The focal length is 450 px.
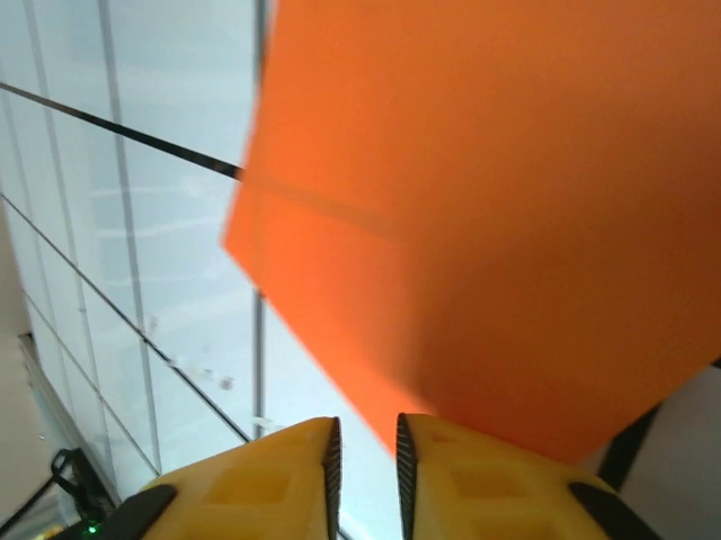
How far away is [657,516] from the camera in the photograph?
0.230 feet

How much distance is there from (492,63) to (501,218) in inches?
0.98

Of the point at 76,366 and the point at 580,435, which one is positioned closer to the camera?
the point at 580,435

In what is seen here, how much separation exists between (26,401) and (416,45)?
72.8 cm

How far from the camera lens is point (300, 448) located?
75 millimetres

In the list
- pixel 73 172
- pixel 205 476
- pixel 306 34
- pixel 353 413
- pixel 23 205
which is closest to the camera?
pixel 205 476

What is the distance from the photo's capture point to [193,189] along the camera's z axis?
0.150 m

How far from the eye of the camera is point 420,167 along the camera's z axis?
8.5cm

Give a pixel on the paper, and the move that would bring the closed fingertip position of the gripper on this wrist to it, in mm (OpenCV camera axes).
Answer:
(484, 201), offset (20, -47, -16)

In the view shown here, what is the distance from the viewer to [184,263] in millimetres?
169

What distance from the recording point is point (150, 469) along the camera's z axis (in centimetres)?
27.5

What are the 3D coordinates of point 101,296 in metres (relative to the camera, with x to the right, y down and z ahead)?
(-0.151, 0.013, 0.258)

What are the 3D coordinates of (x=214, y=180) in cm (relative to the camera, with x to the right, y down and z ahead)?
(-4.6, -3.0, 13.9)

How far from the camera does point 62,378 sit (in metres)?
0.418

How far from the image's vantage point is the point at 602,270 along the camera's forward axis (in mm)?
67

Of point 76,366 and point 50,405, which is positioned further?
point 50,405

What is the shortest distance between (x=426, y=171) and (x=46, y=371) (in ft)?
1.773

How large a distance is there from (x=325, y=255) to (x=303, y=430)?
44 mm
